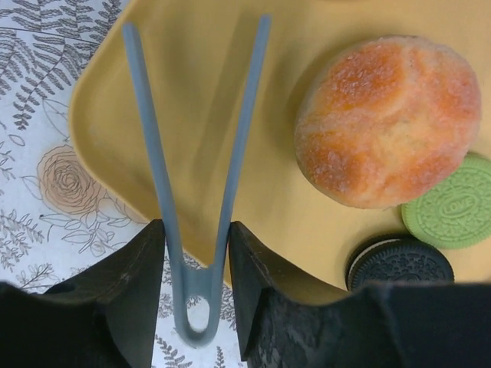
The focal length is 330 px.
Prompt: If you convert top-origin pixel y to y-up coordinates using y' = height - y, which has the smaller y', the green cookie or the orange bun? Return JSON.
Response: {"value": "the green cookie"}

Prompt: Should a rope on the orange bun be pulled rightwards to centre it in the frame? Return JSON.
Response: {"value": "no"}

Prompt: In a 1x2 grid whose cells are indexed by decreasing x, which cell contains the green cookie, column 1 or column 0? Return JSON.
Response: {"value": "column 0"}

